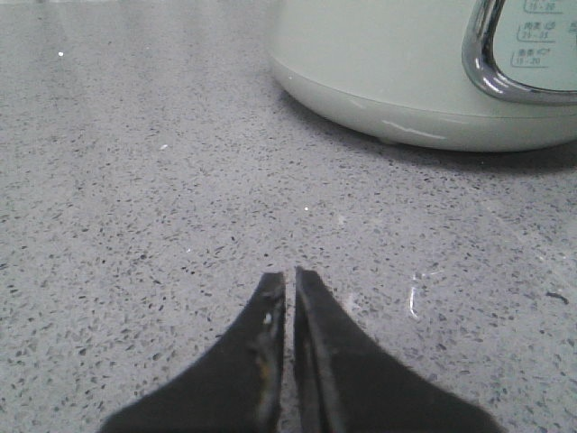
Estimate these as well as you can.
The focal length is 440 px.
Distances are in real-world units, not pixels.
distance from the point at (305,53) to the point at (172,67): 0.173 meters
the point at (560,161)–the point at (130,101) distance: 0.287 meters
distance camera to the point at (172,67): 0.383 meters
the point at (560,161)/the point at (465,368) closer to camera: The point at (465,368)
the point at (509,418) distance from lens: 0.139 meters
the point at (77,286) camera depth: 0.176 meters
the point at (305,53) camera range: 0.252 meters
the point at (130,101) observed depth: 0.321 meters
